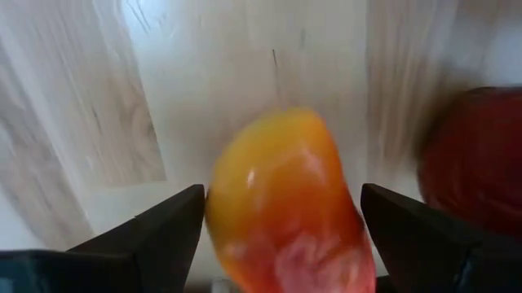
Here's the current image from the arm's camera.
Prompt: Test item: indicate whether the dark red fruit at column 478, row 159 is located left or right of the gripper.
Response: Right.

